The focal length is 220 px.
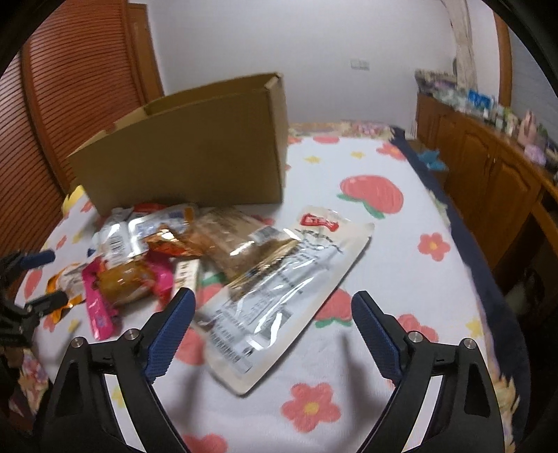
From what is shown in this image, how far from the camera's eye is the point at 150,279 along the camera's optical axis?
0.152 meters

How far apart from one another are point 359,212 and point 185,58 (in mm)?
2315

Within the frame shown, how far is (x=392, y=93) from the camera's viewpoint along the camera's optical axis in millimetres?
1533

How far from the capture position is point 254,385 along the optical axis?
0.108 metres

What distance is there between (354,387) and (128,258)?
22.5 cm

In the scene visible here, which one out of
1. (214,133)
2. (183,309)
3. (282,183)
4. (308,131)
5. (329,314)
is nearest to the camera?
(183,309)

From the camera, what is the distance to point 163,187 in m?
0.221

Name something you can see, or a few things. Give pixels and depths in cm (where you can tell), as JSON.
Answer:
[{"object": "large clear-and-cream packet", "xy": [279, 293]}, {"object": "brown wrapped bar", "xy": [223, 237], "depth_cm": 16.6}, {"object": "white cloth", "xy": [401, 251], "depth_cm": 16.9}]

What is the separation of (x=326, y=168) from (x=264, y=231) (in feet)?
0.512

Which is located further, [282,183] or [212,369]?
[282,183]

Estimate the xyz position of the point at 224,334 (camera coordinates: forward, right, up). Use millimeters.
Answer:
(118, -33, -67)

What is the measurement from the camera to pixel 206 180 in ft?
0.698

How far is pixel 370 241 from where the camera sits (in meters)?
0.182

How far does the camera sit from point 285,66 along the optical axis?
5.057 feet

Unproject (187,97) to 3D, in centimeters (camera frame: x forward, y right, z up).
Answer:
(34.2, -17.8, 25.7)

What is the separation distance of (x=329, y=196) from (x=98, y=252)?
0.268 metres

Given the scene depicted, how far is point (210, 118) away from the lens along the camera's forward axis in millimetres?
163

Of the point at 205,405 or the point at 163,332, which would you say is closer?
the point at 163,332
